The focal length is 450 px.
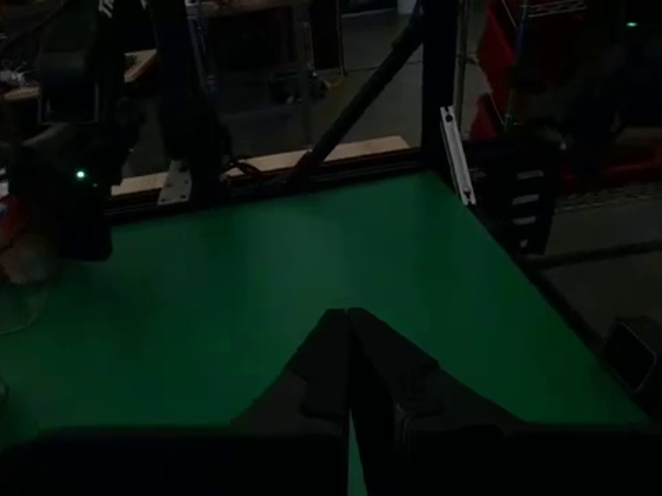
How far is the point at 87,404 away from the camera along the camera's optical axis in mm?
399

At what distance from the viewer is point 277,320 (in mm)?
474

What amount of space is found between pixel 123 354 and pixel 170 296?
3.70 inches

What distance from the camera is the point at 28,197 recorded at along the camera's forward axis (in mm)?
480

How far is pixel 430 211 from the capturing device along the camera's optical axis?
63.1 centimetres

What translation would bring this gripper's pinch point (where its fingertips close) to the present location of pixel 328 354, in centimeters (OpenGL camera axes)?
(-0.3, 0.1, 3.1)

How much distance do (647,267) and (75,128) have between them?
6.524 feet

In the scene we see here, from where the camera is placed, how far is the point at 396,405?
0.210ft

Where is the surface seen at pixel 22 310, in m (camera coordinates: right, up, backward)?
(-0.379, -0.077, -0.519)

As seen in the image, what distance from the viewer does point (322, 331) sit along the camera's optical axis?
0.09 m

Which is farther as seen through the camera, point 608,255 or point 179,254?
point 608,255

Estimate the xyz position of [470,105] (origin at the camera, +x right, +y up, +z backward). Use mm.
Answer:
(597, 612, -1961)

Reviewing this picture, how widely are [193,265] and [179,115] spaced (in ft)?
0.70

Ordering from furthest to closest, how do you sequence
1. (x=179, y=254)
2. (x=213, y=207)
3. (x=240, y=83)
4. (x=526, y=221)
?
(x=240, y=83)
(x=526, y=221)
(x=213, y=207)
(x=179, y=254)

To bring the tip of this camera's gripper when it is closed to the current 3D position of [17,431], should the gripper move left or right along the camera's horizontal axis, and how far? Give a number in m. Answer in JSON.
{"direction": "left", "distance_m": 0.284}

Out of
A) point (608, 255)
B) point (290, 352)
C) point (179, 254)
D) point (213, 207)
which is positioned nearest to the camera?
point (290, 352)

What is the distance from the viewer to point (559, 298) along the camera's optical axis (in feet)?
1.53

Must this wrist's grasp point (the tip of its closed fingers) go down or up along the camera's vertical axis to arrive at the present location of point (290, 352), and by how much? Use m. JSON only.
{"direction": "down", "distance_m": 0.082}

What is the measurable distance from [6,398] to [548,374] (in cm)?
50.4

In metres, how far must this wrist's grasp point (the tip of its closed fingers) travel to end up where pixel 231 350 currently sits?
0.36

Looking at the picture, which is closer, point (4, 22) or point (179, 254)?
point (179, 254)

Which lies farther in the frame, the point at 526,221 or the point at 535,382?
the point at 526,221

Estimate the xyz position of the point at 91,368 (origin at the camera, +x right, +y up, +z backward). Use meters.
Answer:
(-0.243, -0.123, -0.434)

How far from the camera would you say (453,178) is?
0.67m

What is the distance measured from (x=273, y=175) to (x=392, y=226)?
0.770 ft

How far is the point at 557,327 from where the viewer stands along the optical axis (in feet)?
1.43

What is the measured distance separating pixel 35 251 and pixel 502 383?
0.53m
